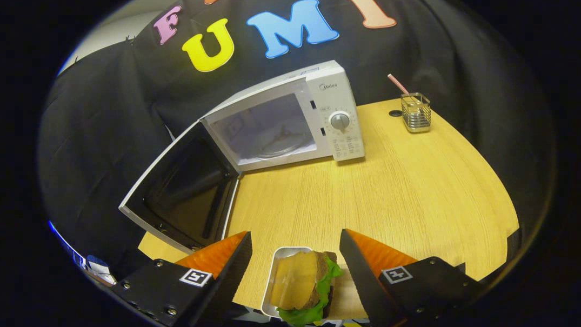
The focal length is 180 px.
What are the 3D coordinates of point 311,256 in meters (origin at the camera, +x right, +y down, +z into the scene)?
(0.022, 0.113, 0.163)

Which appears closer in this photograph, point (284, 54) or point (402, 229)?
point (402, 229)

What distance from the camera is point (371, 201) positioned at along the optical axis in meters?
0.313

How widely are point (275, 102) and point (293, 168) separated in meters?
0.206

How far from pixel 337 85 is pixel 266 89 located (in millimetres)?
148

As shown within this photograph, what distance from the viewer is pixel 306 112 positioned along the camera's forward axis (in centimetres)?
36.1

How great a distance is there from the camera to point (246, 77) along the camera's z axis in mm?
737

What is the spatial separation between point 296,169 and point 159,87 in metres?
1.069

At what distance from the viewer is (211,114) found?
40.4 cm

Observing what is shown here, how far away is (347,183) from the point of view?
37.3cm

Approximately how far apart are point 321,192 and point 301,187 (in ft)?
0.180

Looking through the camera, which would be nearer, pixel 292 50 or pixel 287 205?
pixel 287 205

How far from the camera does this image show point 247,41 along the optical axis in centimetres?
60.5

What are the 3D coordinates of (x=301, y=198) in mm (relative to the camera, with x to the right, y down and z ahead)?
(24, 91, 393)

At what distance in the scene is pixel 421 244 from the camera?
199mm

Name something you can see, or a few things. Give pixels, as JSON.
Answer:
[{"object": "pale grey wall strip", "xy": [108, 31]}]

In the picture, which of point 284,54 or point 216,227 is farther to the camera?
point 284,54

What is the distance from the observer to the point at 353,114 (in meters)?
0.324
